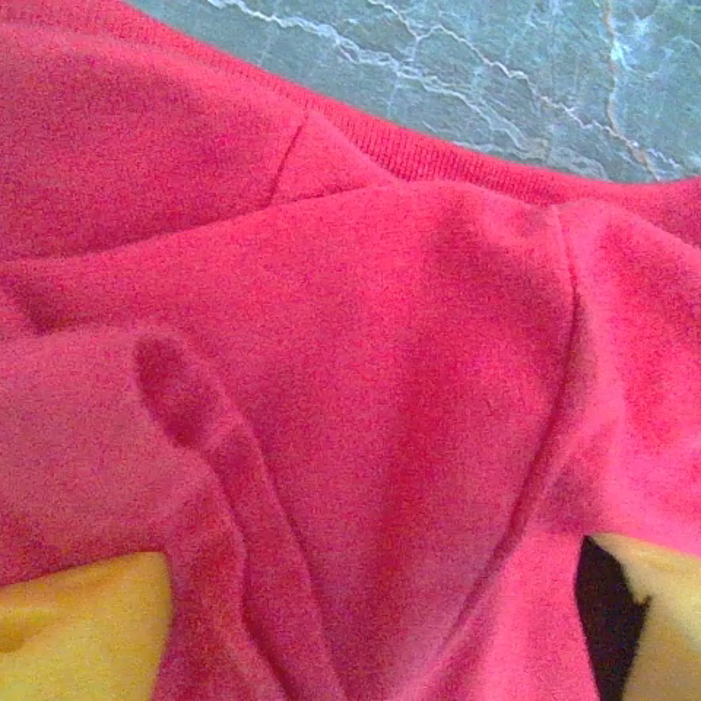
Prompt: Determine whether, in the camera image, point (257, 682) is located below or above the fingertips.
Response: In the camera image, point (257, 682) is below the fingertips.

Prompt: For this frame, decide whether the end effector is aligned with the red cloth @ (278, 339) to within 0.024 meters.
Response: no

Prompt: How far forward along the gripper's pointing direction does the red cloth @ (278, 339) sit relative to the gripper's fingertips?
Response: 0.6 inches along the approach axis.

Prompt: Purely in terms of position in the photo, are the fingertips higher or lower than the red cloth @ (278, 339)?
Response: In the photo, the fingertips appear lower than the red cloth @ (278, 339).

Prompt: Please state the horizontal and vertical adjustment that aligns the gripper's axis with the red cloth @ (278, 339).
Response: It's 0.6 inches left and 1.3 inches up in the gripper's frame.

